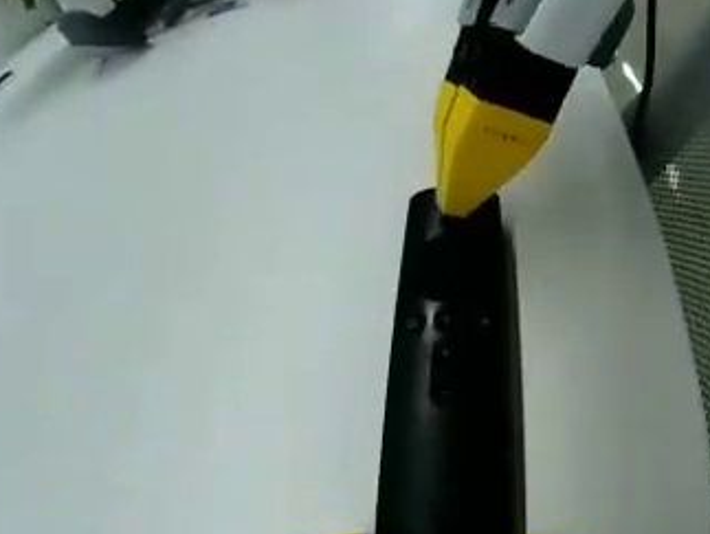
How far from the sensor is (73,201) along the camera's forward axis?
271 millimetres

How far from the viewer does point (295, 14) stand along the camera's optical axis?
0.405 m

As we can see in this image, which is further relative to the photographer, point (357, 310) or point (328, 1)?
point (328, 1)

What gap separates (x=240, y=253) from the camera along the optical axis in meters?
0.206

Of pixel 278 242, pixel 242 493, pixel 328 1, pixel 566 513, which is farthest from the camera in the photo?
pixel 328 1

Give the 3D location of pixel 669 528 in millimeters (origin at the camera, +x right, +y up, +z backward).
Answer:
(92, -79, -100)

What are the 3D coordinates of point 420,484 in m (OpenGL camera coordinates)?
(0.016, -0.060, -0.117)

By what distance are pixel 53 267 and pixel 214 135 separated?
0.126 metres

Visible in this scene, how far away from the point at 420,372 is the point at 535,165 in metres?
0.127

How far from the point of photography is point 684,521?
9.9 centimetres

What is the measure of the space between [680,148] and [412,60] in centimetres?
18.7

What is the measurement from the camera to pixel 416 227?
179 millimetres

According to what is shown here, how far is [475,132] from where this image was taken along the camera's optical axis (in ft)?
0.431

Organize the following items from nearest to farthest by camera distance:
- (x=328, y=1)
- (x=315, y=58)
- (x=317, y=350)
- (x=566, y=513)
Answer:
(x=566, y=513) < (x=317, y=350) < (x=315, y=58) < (x=328, y=1)

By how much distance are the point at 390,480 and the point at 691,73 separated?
234mm

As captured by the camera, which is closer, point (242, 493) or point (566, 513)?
point (566, 513)

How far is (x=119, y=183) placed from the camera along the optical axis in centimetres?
26.8

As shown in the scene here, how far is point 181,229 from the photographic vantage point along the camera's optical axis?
225 millimetres

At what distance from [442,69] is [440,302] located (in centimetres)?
19.8

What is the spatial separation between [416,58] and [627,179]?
17.2 centimetres

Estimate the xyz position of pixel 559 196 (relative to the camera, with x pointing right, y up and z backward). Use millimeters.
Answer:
(91, 33, -194)

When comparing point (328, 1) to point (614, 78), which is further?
point (328, 1)

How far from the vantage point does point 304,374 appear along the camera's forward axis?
0.531 feet
